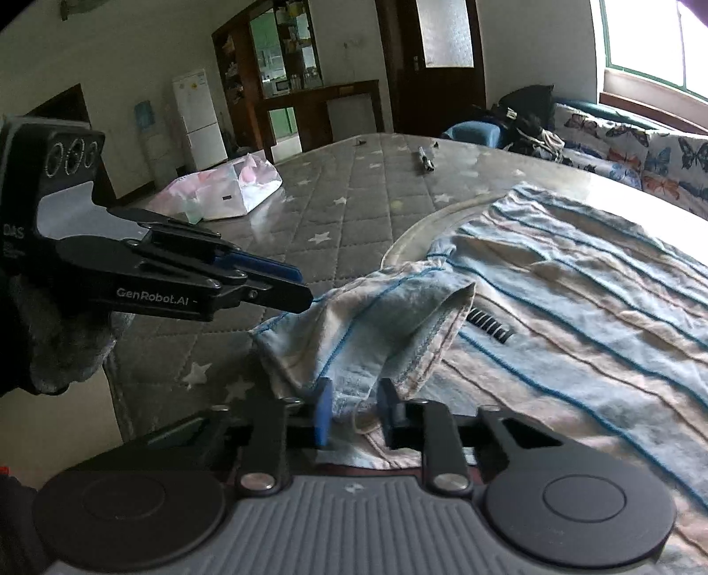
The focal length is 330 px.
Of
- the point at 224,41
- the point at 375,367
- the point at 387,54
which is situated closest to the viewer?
the point at 375,367

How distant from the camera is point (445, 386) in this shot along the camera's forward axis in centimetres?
17.5

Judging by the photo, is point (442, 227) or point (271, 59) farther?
point (271, 59)

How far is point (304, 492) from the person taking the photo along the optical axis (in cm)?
5.3

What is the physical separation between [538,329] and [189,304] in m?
0.211

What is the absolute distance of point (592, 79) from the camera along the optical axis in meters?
1.170

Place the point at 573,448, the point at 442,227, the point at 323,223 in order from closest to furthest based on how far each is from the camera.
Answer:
the point at 573,448, the point at 442,227, the point at 323,223

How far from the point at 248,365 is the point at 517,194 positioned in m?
0.356

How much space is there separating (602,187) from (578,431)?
447 millimetres

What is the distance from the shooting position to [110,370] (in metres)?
0.230

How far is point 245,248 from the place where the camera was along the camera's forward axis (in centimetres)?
35.3

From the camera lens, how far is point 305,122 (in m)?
3.014

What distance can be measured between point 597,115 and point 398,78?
1640 millimetres

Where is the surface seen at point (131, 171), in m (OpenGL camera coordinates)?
(-3.118, 1.892, -3.535)

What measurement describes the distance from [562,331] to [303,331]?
0.175m

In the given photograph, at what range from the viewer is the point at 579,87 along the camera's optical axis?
4.145ft

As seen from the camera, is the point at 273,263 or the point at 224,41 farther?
the point at 224,41

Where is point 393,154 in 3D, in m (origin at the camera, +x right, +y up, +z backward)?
(0.073, 0.282, -0.561)

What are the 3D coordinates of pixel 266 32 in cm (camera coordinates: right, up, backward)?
(-122.6, 381.0, -325.1)

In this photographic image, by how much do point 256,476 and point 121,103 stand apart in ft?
16.610

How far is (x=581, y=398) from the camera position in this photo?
0.147m

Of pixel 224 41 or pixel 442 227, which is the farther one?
pixel 224 41

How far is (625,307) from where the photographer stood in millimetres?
196
